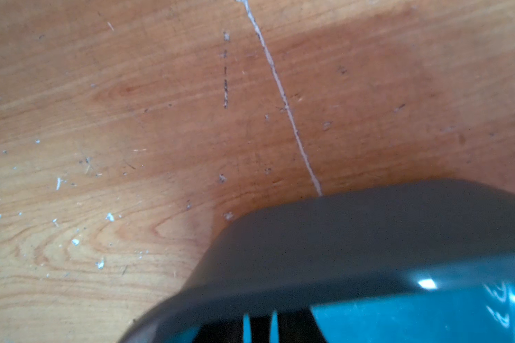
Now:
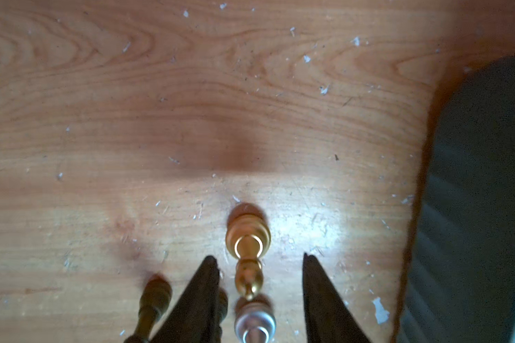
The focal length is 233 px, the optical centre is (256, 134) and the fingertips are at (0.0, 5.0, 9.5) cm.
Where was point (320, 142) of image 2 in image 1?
[115, 310]
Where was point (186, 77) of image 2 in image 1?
out of view
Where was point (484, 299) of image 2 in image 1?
out of view
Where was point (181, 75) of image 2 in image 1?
out of view
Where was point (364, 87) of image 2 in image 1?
[134, 254]
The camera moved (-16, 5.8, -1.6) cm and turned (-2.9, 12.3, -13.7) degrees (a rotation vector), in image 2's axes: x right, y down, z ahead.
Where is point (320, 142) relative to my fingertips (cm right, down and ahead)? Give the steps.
Same point in image 1: (115, 310)
Lens distortion: small
Corrected for the turn = (115, 310) rotated by (2.9, -12.3, 13.7) degrees = (-3, 274)
Shift in x = -3 − 320 = -323 px
Pixels from centre = -3 − 256 = -259 px
Depth = (focal length × move right − pixels from centre × move ahead) / shift = (233 × (-16) − (-259) × (-1.6)) / (-323) = (-3728 − 414.4) / (-323) = -4142.4 / (-323) = 12.8 cm
Right of the camera = (x − centre x) × depth / focal length = (320 − 256) × 12.8 / 233 = 3.5 cm
Down from the camera = (y − centre y) × depth / focal length = (142 − 134) × 12.8 / 233 = 0.4 cm
Offset = (right, down, depth) − fingertips = (3.5, 0.4, 12.8) − (0.0, 5.0, 9.5) = (3.5, -4.6, 3.3) cm
If I closed now, would that point be between the fingertips? no
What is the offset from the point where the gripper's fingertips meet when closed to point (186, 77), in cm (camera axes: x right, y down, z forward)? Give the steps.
Same point in image 1: out of view, so can't triangulate
Estimated depth ≈ 12.0 cm
Right of the camera = (x − centre x) × depth / focal length = (186 − 256) × 12.0 / 233 = -3.6 cm
Down from the camera = (y − centre y) × depth / focal length = (77 − 134) × 12.0 / 233 = -2.9 cm
Offset = (right, down, depth) − fingertips = (-3.6, -2.9, 12.0) − (0.0, 5.0, 9.5) = (-3.6, -7.9, 2.5) cm
If I closed now, would that point be between the fingertips? no
